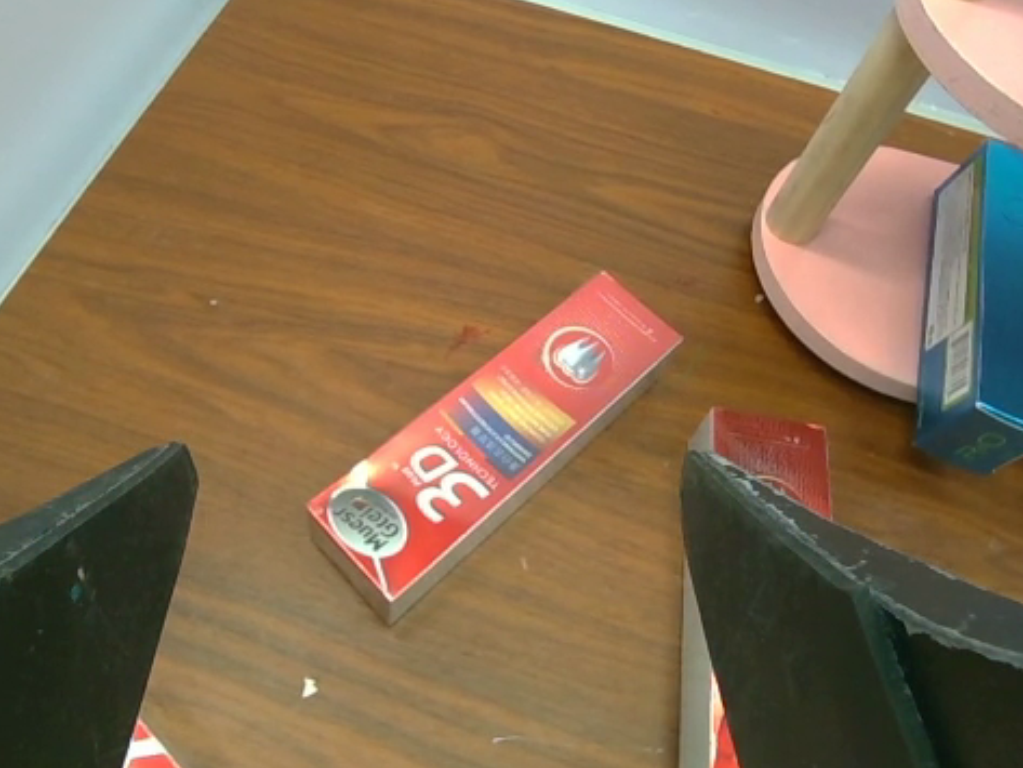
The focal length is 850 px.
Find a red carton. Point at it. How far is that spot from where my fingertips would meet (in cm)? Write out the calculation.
Where the fingertips would meet: at (434, 473), depth ≈ 14.8 cm
Red carton: at (431, 494), depth ≈ 36.6 cm
Ahead = object depth - fingertip depth = 36.6 - 14.8 = 21.8 cm
Right of the fingertips ≈ -1.3 cm
Down from the fingertips ≈ 4.5 cm
Distance = √(ahead² + right² + down²) = √(21.8² + (-1.3)² + 4.5²) = 22.3 cm
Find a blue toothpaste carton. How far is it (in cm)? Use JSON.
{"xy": [989, 358], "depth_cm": 39.2}
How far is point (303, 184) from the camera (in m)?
0.498
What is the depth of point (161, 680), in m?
0.349
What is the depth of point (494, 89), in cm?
56.1
